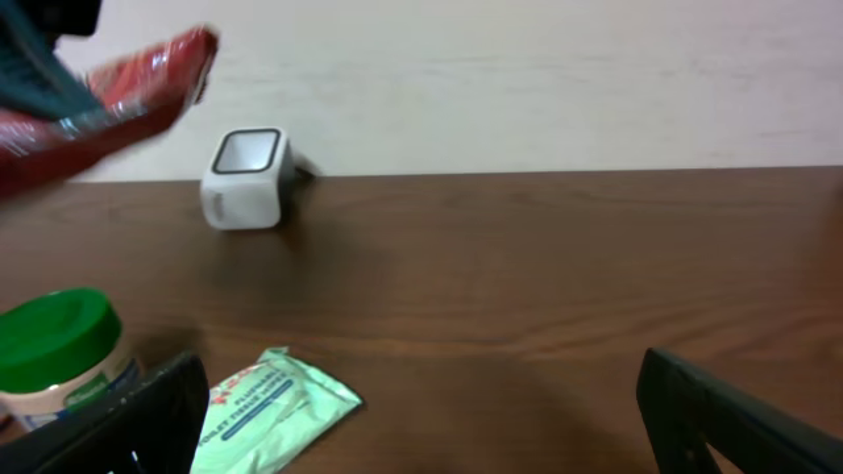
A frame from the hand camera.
If the hand sits mid-frame, which side of it, right or left, has less room to spare because of the teal packet at column 279, row 402?
[A] right
[B] left
B
Putting the teal packet at column 279, row 402 and the jar at column 69, row 361 in a lunchbox without changing their sideways order in the image, on which side does the jar at column 69, row 361 end up: left or right?
[A] left
[B] right
A
If the robot shifts sideways to the camera's right, does it go away from or toward the jar at column 69, row 361?
[A] away from
[B] toward
A
